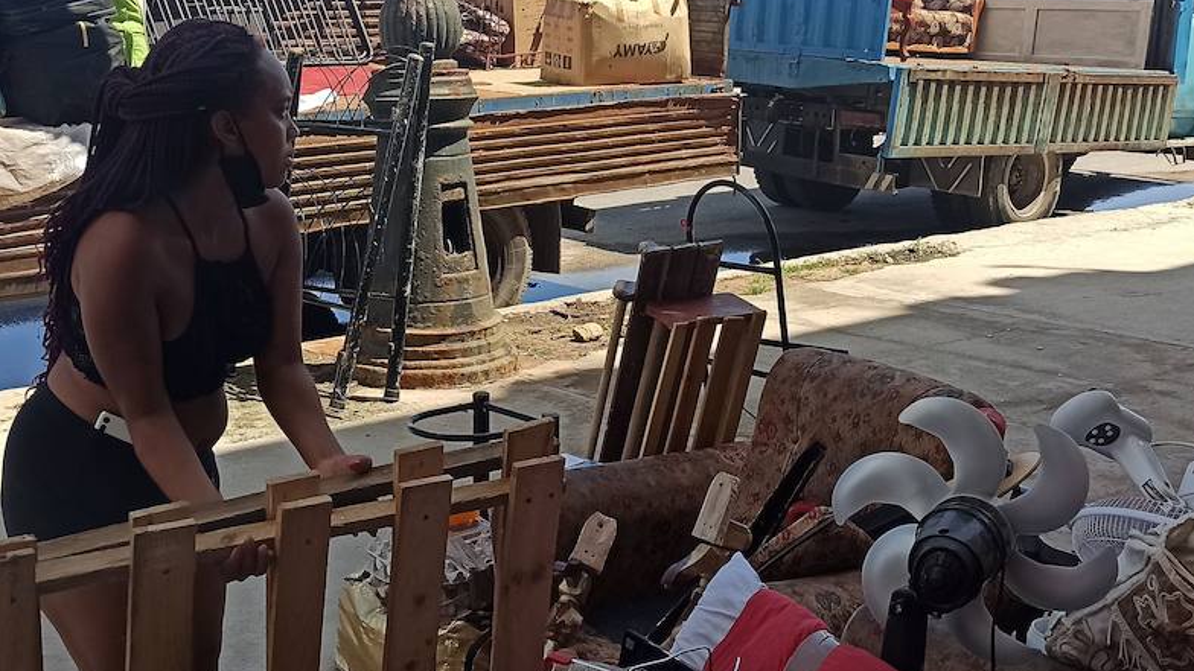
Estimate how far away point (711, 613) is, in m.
3.611
